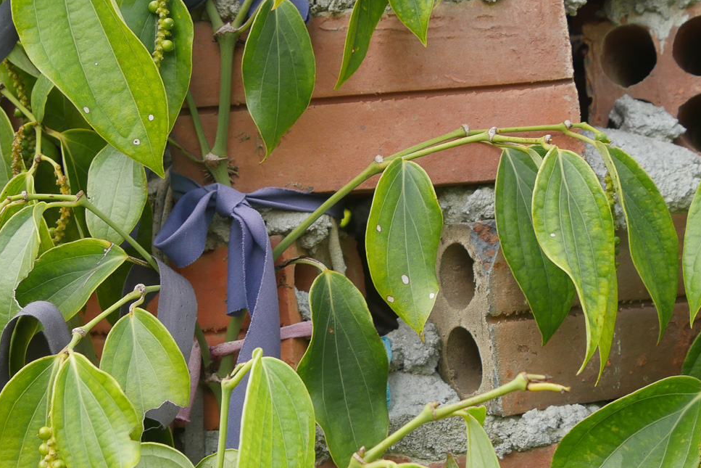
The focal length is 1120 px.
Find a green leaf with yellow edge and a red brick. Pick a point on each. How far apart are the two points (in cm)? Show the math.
Green leaf with yellow edge: at (86, 40), depth ≈ 44.9 cm
Red brick: at (434, 62), depth ≈ 55.8 cm
Offset across the image ≈ 15.9 cm
Depth offset = 55.8 - 44.9 = 10.9 cm
Straight-line distance = sqrt(offset across the image^2 + depth offset^2) = sqrt(15.9^2 + 10.9^2) = 19.3 cm
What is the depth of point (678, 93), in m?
0.609
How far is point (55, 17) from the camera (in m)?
0.453
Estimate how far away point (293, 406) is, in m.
0.414
